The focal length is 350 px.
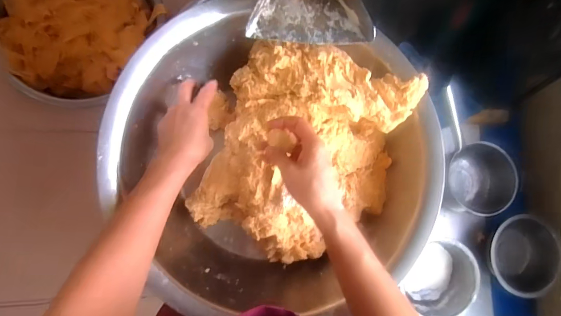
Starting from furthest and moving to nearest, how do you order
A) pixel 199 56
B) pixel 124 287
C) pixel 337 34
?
pixel 199 56 → pixel 337 34 → pixel 124 287

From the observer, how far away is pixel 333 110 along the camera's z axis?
51.3 centimetres

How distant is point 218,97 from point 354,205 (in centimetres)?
27.9

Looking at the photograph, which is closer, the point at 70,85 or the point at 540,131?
the point at 540,131

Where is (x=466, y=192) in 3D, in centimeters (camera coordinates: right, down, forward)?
(44.9, 8.5, 82.6)

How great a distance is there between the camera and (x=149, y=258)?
372 millimetres

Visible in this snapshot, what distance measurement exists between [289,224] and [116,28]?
0.937 meters

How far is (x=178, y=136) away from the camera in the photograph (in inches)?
17.94

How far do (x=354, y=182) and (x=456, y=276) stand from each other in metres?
0.434

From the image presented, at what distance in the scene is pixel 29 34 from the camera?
3.701ft

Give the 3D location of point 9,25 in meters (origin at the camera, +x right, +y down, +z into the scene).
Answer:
(-0.854, -0.415, 1.123)

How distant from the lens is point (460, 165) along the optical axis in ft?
2.791

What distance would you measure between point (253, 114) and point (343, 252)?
257mm

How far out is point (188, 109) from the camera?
47.6 centimetres

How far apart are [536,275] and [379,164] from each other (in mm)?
537

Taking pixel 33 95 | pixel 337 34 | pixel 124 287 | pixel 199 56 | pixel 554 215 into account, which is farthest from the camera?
pixel 33 95

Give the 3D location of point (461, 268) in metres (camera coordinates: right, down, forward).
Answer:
(0.413, 0.253, 0.770)

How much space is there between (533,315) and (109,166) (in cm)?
97.5

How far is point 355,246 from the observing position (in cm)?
36.8

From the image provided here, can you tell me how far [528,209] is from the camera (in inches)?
33.44

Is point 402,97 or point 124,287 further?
point 402,97

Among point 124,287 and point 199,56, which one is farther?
point 199,56

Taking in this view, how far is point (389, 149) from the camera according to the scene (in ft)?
1.863
